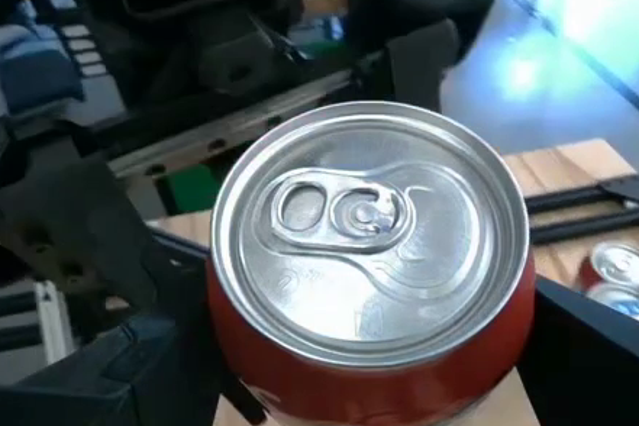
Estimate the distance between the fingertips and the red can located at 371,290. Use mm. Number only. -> 33
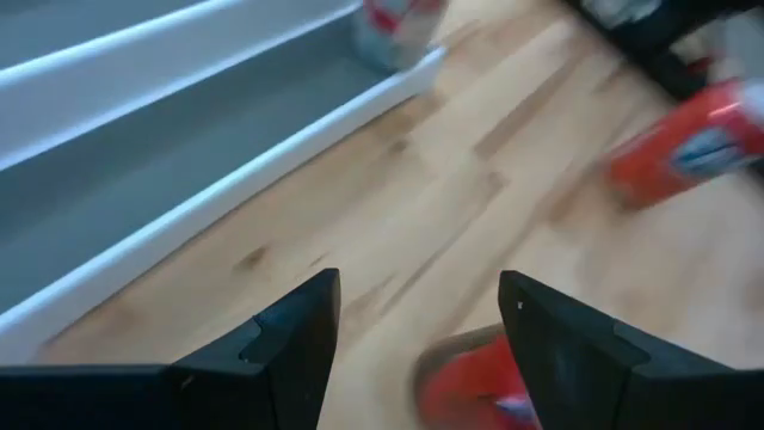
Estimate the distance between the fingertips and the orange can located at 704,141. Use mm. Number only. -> 301
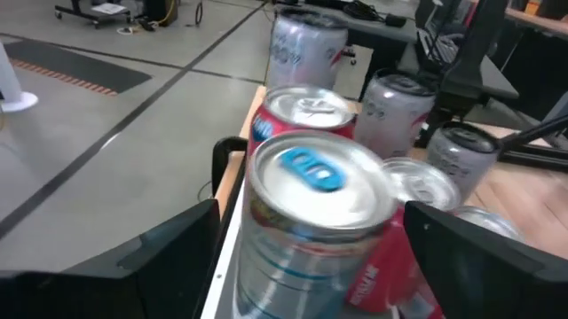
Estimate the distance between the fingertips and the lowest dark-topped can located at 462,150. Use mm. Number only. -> 204
